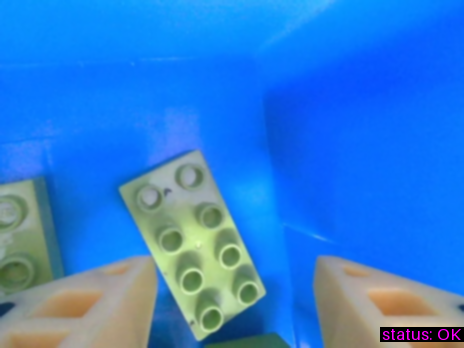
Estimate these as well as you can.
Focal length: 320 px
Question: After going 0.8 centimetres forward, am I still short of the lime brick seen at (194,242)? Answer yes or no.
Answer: yes

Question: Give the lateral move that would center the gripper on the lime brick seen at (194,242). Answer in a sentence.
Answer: Laterally, the lime brick seen at (194,242) lies away from the gripper tips by 1.4 centimetres to the left.

